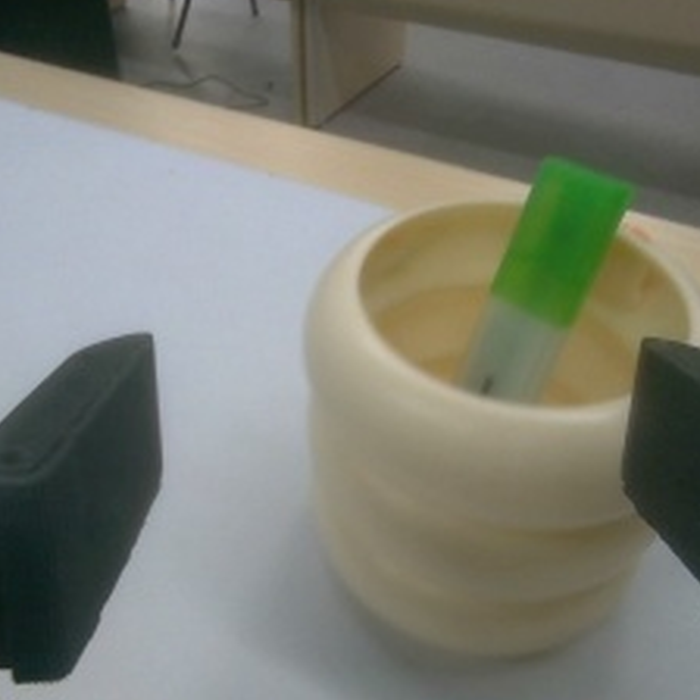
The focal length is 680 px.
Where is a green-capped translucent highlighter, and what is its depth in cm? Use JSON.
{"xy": [576, 201], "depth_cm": 17.2}
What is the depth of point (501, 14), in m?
1.451
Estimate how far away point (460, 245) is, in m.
0.207
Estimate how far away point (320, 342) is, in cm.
16.3
